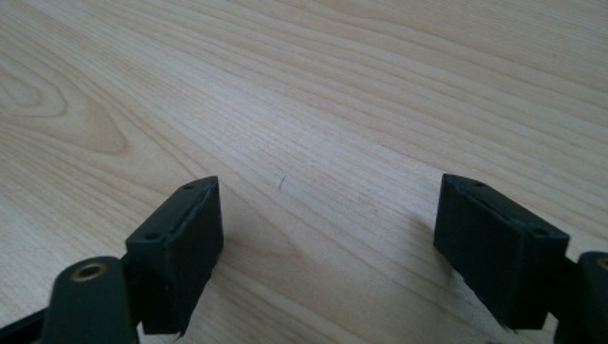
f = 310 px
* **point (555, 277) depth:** 6 centimeters
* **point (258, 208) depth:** 12 centimeters
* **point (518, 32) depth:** 16 centimeters
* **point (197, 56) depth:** 15 centimeters
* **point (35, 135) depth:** 13 centimeters
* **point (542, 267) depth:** 6 centimeters
